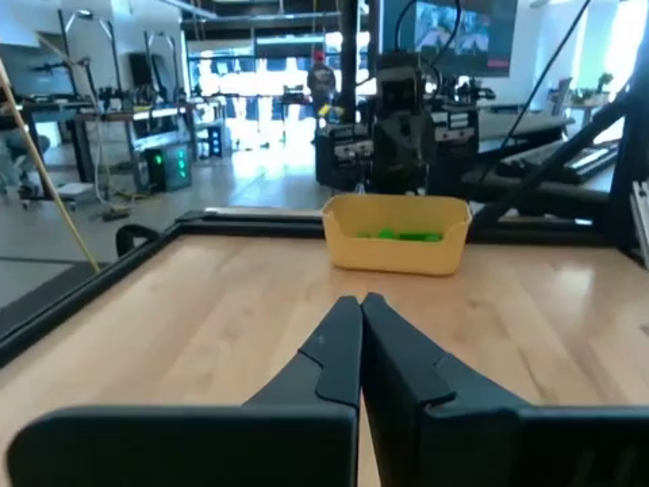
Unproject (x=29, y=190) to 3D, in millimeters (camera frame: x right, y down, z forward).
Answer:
(-2927, -530, 4262)

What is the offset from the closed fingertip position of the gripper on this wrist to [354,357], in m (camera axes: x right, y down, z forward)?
(-0.003, -0.001, -0.036)

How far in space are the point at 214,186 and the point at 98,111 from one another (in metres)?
1.38

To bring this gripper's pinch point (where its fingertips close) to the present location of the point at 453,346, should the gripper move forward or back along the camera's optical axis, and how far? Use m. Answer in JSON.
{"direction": "forward", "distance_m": 0.331}

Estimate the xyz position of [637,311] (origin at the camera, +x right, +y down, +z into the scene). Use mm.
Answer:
(359, 78, 503)

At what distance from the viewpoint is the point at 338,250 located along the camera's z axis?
2.004 feet

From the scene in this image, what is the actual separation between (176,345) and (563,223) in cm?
65.3

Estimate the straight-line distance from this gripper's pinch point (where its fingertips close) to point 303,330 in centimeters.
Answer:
37.4

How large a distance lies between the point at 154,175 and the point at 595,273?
467.9cm

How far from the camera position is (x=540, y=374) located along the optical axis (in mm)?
398

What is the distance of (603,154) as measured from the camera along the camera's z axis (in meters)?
0.84

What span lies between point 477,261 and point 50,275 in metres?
2.85

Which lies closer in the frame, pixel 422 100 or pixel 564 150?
pixel 422 100

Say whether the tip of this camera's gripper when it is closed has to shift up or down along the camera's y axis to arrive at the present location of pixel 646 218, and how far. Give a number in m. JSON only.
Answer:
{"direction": "up", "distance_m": 0.057}

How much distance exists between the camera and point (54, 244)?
3.28 metres

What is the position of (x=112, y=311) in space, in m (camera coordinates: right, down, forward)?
(-0.254, 0.082, 0.519)

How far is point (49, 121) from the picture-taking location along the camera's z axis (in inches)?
159.17

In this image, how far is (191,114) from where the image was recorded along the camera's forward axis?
492.5 cm

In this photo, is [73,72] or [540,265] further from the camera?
[73,72]

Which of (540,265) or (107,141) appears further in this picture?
(107,141)

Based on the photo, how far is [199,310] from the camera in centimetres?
52.1

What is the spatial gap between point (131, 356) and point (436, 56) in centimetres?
113.7

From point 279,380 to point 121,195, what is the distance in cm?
499.7

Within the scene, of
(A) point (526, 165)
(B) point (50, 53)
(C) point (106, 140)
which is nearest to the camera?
(A) point (526, 165)

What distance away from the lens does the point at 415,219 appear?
679 mm

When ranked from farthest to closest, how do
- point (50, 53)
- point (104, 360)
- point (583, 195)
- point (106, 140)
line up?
point (106, 140) > point (50, 53) > point (583, 195) > point (104, 360)

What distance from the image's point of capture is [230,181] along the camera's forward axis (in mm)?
4525
